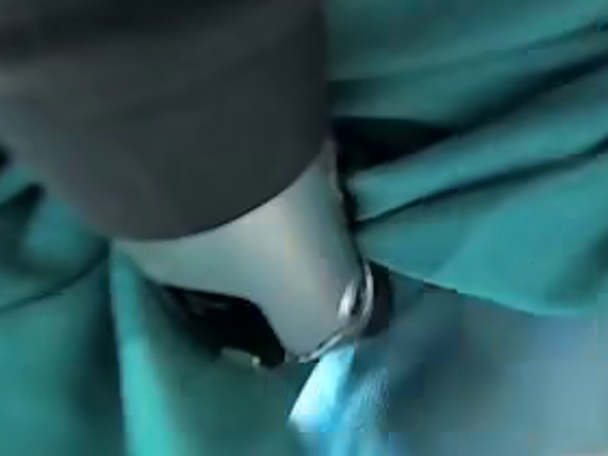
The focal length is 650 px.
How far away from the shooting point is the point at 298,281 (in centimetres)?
9.4

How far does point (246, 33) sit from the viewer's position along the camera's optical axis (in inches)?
2.52

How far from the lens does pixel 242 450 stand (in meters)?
0.104

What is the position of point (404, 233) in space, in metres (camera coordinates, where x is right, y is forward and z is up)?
(0.014, 0.092, -0.001)

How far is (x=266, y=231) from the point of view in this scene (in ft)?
0.288

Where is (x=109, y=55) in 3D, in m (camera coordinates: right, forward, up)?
(-0.017, 0.063, 0.016)

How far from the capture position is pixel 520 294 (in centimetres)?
9.7

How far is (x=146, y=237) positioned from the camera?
8.5 centimetres

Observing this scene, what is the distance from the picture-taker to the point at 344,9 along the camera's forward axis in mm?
79

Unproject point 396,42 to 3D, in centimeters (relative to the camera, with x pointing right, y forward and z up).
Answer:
(1.1, 8.0, 2.3)

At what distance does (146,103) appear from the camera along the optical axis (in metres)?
0.068

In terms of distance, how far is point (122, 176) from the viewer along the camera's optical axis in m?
0.078
